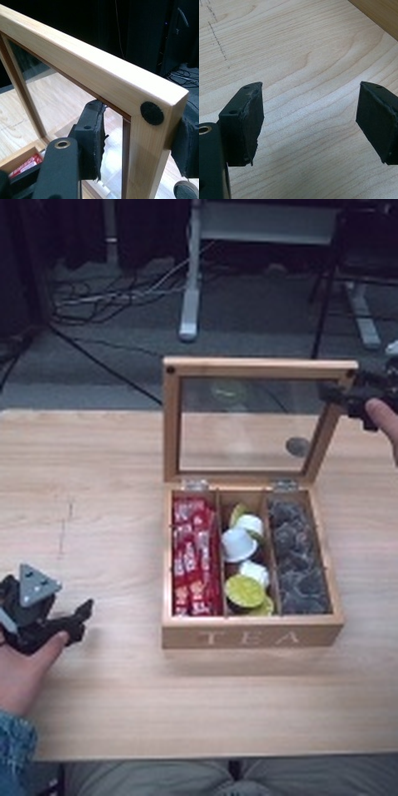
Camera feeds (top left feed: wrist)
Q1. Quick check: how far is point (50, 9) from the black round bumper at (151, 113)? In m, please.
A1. 1.38 m

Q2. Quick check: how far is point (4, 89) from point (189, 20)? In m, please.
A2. 1.67 m

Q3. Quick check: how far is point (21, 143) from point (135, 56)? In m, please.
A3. 1.34 m

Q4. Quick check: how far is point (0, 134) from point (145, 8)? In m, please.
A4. 1.28 m

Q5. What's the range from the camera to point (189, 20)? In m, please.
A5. 1.49 m

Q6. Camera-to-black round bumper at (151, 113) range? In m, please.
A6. 0.07 m

